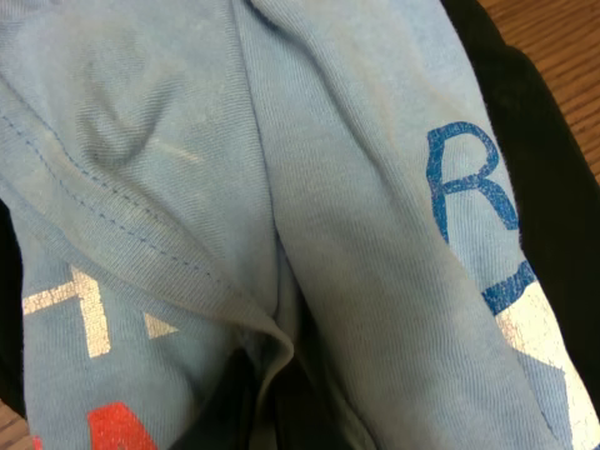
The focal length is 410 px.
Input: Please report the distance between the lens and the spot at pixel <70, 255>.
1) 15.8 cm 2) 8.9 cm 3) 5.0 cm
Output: 2
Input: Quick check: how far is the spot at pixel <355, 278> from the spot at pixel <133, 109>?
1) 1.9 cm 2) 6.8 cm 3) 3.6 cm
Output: 2
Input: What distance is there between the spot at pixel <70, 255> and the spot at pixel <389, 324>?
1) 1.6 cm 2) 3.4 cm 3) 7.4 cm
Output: 3
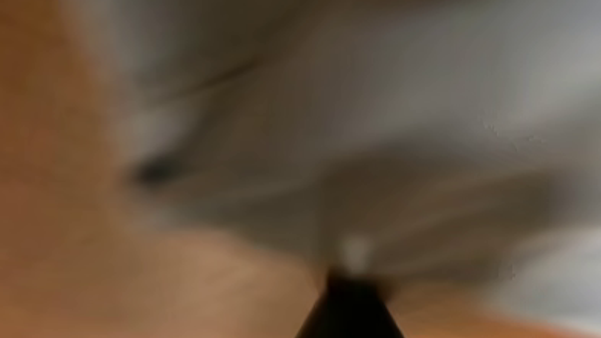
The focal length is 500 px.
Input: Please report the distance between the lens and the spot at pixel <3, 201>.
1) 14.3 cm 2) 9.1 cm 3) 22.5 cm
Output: 2
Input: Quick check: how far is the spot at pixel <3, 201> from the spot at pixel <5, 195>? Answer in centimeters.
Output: 0.2 cm.
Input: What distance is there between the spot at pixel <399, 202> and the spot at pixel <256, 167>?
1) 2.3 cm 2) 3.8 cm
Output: 1
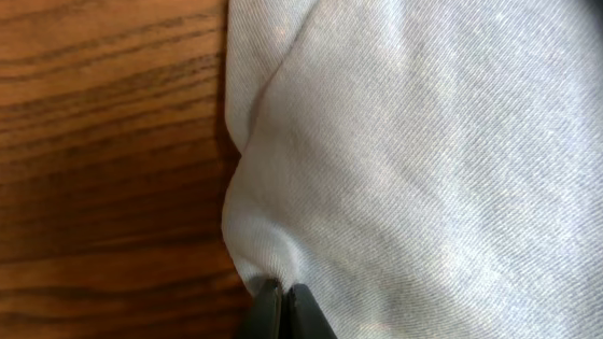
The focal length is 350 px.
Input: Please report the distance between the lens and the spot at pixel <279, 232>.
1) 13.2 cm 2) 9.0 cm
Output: 2
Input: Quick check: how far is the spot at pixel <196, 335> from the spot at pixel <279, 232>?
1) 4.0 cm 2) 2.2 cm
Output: 1
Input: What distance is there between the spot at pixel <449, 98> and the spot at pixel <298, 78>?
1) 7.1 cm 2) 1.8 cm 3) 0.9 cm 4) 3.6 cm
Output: 4
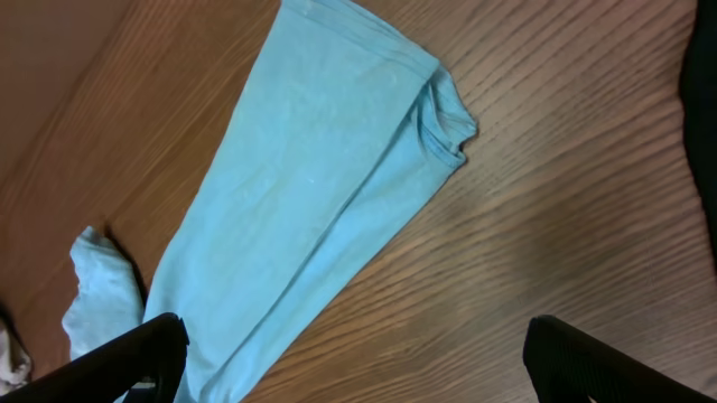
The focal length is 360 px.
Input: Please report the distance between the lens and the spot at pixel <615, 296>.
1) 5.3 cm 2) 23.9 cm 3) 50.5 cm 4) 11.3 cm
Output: 2
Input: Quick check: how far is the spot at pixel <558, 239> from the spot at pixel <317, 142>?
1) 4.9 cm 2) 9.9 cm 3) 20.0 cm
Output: 3
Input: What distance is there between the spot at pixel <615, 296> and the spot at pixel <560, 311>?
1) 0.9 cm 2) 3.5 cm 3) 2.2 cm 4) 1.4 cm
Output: 2
